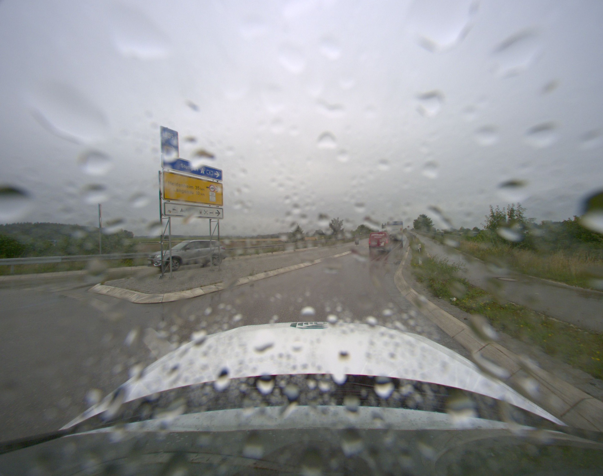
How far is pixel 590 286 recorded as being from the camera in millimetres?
5716

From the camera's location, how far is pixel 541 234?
15.5m

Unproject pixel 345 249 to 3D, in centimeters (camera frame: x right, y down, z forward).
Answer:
(406, 128, 2300)

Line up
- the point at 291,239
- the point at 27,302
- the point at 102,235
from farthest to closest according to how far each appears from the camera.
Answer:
the point at 291,239 → the point at 102,235 → the point at 27,302

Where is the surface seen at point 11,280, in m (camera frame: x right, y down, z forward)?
(-13.71, 2.01, 10.51)

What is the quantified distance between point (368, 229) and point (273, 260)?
227ft

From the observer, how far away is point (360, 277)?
8773 mm

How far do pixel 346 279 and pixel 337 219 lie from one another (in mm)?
42732

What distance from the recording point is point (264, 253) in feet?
72.6

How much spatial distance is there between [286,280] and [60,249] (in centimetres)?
1763

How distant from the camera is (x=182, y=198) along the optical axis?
826 centimetres

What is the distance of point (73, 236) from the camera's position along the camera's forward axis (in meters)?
16.6

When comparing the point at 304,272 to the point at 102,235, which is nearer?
the point at 304,272

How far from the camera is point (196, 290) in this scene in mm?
6366

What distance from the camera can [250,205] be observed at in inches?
387

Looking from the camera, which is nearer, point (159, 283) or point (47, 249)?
point (159, 283)

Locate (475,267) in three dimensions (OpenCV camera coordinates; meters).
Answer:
(7.23, 1.28, 9.60)

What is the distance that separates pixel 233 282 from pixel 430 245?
82.1 feet

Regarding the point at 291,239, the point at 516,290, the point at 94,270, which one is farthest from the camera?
the point at 291,239

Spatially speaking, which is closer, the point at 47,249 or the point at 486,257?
the point at 486,257

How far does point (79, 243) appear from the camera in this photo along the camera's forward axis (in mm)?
15255

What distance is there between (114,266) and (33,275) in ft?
9.94

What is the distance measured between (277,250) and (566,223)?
21646 millimetres
